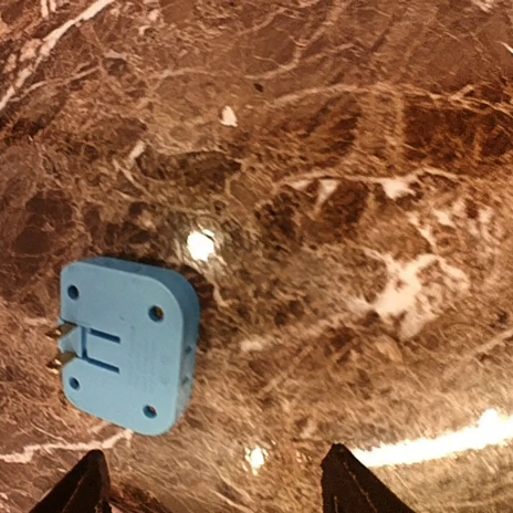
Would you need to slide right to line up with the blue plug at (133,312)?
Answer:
No.
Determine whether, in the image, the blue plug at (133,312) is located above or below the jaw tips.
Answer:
Above.
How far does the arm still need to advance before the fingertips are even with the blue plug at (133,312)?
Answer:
4.9 cm.
